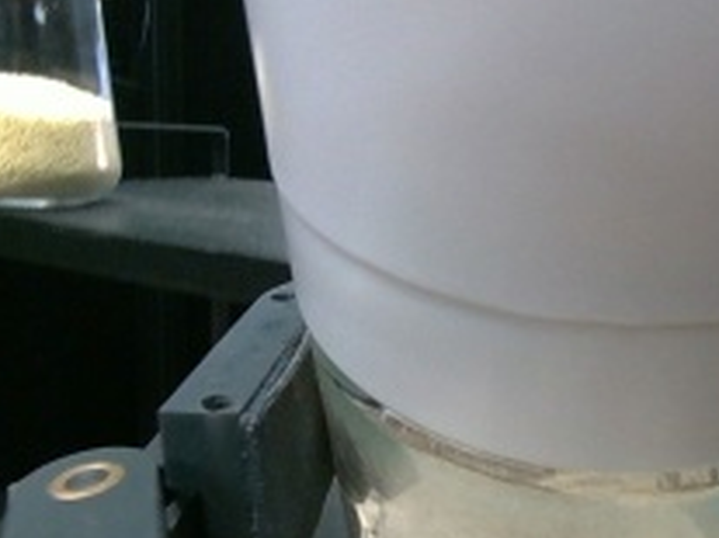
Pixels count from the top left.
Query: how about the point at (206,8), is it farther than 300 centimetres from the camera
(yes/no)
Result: No.
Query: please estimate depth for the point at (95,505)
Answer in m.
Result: 0.073 metres.
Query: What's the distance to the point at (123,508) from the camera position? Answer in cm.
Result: 7.2 centimetres.
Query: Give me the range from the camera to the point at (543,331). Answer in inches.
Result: 2.2 inches.
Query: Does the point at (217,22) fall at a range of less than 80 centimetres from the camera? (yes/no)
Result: No.
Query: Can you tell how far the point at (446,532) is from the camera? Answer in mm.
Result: 74 millimetres.
